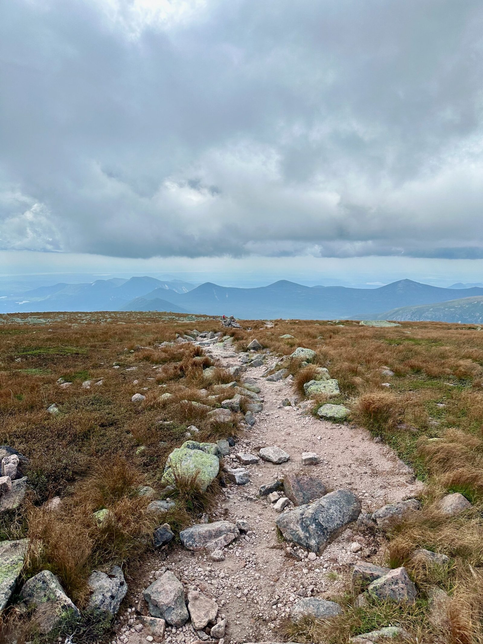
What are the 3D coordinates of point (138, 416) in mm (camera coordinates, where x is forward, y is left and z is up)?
(9656, 3272, -2998)

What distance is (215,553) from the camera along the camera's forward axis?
505 cm

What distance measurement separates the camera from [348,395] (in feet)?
36.1

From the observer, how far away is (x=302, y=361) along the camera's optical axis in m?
14.7

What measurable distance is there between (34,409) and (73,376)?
14.5ft

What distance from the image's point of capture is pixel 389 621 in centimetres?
337

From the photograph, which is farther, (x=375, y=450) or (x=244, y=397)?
(x=244, y=397)

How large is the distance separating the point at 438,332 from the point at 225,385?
22.8 metres

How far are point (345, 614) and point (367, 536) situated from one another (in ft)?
5.58

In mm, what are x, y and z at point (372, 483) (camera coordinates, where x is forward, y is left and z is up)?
(6504, -2812, -3469)

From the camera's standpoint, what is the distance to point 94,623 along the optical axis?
3662 millimetres

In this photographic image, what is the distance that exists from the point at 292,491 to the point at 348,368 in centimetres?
780

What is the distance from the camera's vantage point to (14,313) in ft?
184

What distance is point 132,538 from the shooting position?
4.79 metres

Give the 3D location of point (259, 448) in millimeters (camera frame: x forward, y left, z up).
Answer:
(8625, -502, -3596)

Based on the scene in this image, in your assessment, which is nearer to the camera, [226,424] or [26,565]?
[26,565]

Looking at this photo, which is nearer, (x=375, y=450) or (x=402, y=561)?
(x=402, y=561)

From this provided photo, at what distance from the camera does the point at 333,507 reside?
5559 mm

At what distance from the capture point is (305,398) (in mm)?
11492

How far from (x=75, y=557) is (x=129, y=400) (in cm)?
722

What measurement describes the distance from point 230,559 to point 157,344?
19.0m

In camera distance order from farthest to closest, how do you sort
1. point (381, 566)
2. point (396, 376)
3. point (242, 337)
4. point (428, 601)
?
point (242, 337), point (396, 376), point (381, 566), point (428, 601)

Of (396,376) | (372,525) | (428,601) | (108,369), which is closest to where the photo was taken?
(428,601)
